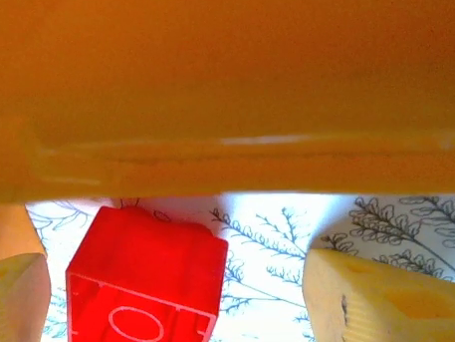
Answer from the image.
Compared with the fingertips, the red lego @ (144, 275) sits off to the side by 0.7 centimetres to the left.
The camera is separated from the red lego @ (144, 275) by 7.9 centimetres.
